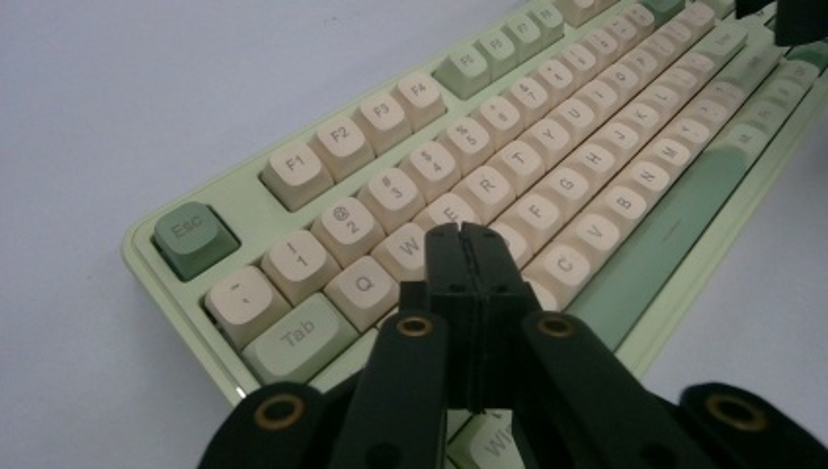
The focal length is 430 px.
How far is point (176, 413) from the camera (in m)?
0.131
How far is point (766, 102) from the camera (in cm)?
19.3
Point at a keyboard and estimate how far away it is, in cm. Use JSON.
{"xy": [596, 129], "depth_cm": 18.1}
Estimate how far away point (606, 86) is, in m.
0.185
